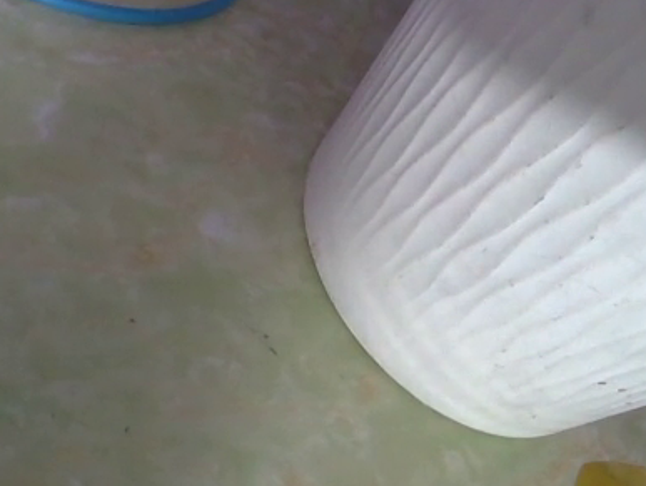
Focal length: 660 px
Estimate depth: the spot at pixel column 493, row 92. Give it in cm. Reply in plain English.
The camera depth at the spot at pixel column 493, row 92 is 22.8 centimeters.
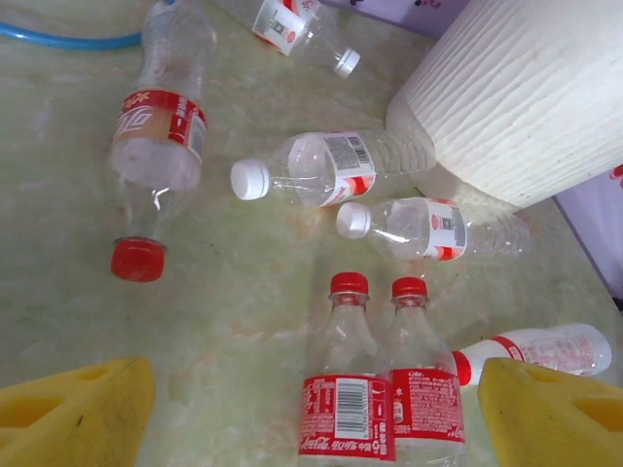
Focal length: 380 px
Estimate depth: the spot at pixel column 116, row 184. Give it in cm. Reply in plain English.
The camera depth at the spot at pixel column 116, row 184 is 24.6 centimeters.
